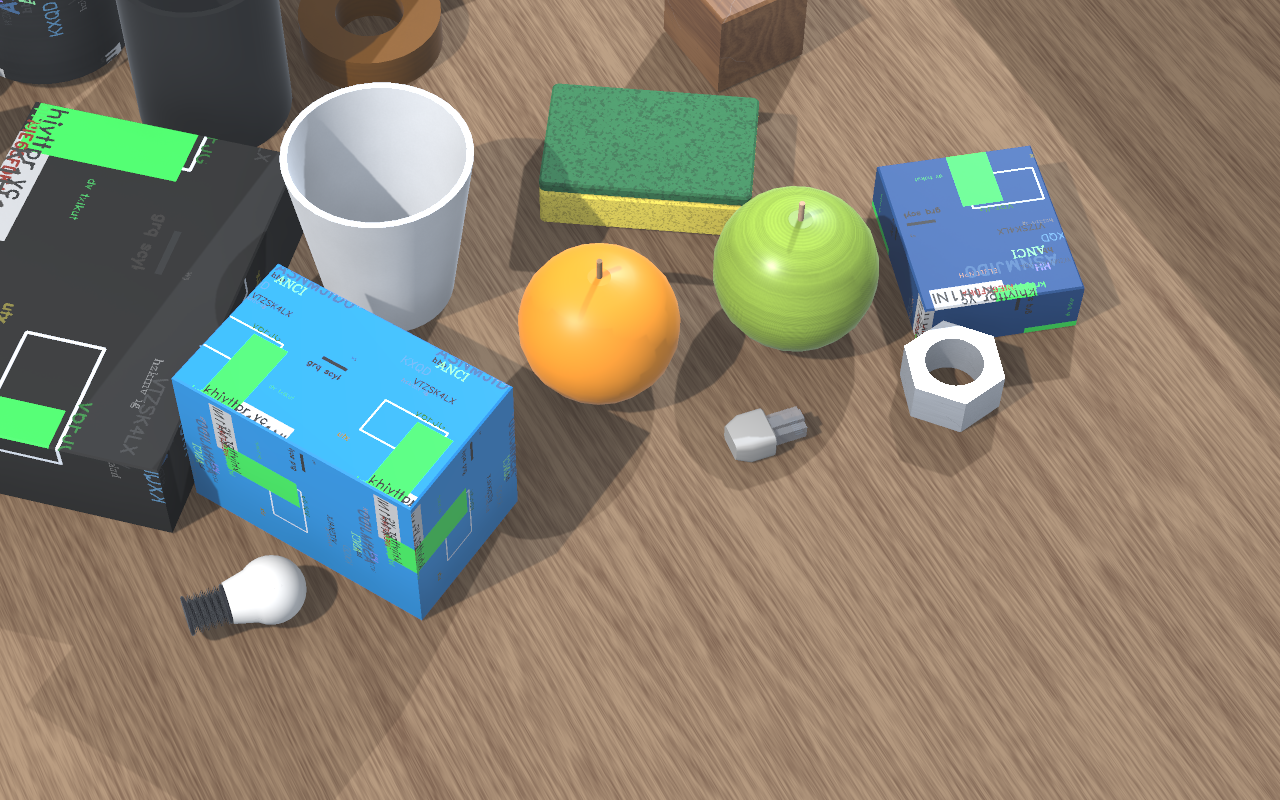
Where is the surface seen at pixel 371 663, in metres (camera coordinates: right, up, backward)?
(-0.106, -0.104, -1.013)

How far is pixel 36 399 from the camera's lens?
3.384ft

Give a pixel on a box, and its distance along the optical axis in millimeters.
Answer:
(120,300), 1062 millimeters

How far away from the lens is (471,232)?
114.4 cm

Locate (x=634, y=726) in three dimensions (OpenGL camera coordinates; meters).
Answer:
(-0.002, -0.127, -0.998)

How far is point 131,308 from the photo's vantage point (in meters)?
1.060

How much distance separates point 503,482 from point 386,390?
0.231 feet

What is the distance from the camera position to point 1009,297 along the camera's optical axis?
3.583ft

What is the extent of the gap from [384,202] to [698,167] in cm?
13.9

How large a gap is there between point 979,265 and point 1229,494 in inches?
5.63

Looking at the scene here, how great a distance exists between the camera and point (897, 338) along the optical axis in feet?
3.650

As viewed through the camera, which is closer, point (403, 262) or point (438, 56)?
point (403, 262)

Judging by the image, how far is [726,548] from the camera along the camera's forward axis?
3.436ft

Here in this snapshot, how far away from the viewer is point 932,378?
3.525 feet

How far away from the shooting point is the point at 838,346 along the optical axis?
3.640 feet

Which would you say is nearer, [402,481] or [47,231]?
[402,481]

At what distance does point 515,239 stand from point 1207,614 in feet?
1.123

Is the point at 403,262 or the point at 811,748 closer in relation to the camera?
the point at 811,748
